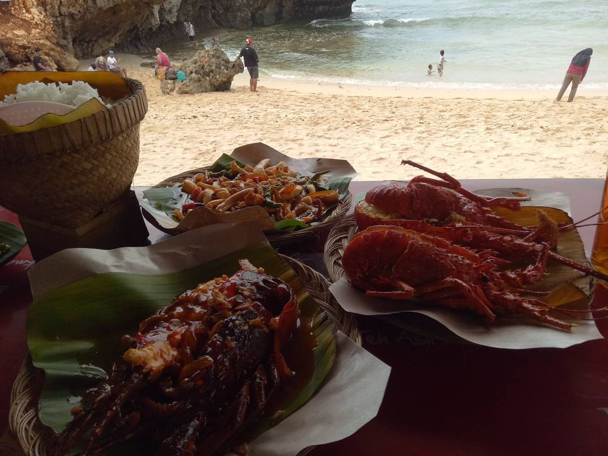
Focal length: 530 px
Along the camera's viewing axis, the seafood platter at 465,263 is 49.1 cm out.
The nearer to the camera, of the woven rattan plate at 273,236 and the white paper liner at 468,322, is the white paper liner.
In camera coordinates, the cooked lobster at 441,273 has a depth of 48.4 cm.
